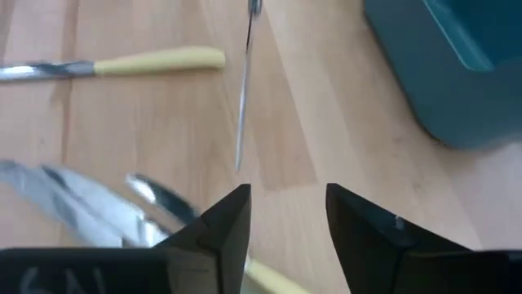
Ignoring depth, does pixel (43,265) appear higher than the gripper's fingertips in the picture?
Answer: No.
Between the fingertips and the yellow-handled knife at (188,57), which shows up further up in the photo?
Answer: The yellow-handled knife at (188,57) is further up in the photo.
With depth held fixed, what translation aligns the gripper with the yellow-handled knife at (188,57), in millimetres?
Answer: Slide 77 millimeters to the left and 49 millimeters up.
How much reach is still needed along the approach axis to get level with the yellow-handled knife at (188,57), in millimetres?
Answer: About 153 millimeters along the axis.
